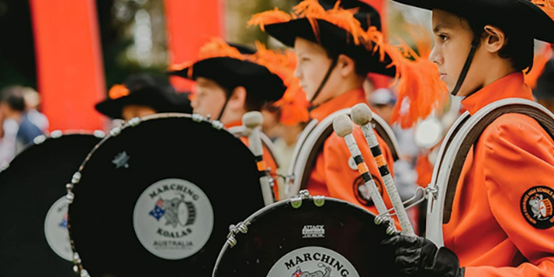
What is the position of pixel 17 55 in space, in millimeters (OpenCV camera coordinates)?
(-8054, -2567, 19078)

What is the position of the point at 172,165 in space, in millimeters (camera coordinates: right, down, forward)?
(-445, 114, 2615)

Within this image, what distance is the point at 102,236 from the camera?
258 cm

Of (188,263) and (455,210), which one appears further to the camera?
(188,263)

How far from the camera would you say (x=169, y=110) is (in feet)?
14.8

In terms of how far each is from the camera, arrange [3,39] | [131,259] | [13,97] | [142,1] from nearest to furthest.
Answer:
[131,259] < [13,97] < [3,39] < [142,1]

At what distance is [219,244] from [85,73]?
459 centimetres

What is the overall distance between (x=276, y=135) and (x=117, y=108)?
12.0ft

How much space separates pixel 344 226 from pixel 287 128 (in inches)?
219

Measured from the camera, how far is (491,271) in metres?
1.80

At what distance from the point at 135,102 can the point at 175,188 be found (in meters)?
2.17

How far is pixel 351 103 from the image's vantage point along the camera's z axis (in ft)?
10.6

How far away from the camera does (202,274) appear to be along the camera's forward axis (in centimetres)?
259

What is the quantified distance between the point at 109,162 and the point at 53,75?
14.5ft

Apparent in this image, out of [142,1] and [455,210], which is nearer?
[455,210]

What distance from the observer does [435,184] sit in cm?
210

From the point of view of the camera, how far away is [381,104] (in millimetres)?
6520

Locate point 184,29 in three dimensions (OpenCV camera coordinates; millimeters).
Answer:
(-1040, -1227, 6922)

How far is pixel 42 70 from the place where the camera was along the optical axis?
21.6 feet

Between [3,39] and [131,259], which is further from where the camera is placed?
[3,39]

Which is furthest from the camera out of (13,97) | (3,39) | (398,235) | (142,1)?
(142,1)

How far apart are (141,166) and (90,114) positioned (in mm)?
4336

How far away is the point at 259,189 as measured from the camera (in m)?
2.66
